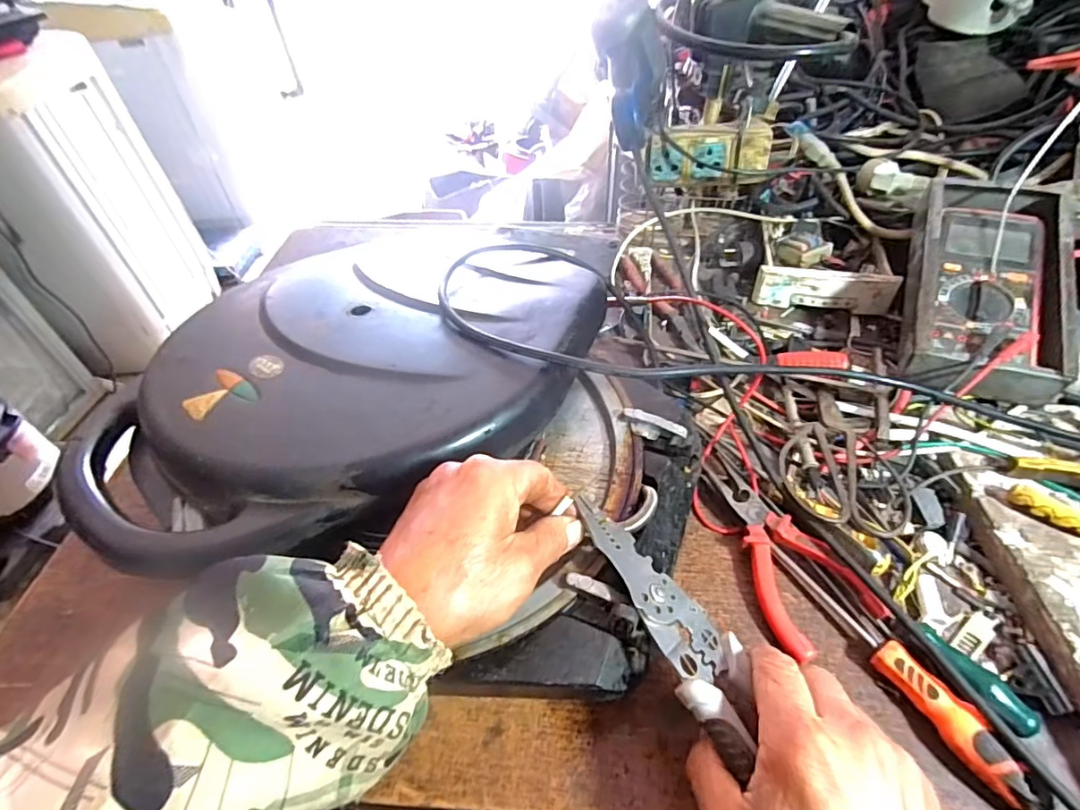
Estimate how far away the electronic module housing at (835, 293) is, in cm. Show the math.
Edge pixels: (754, 284), (896, 295)
True size parallel to the image plane ≈ 14.7 cm
Size in pixels = √((896 - 754)² + (295 - 284)²) = 142 px
Focal length ≈ 550 px
Distance from the camera = focal length × true size / size in pixels = 550 × 14.7 / 142 = 56.9 cm
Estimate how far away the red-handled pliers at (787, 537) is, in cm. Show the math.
Edge pixels: (702, 474), (884, 641)
True size parallel to the image plane ≈ 17.2 cm
Size in pixels = √((884 - 702)² + (641 - 474)²) = 247 px
Distance from the camera = focal length × true size / size in pixels = 550 × 17.2 / 247 = 38.3 cm
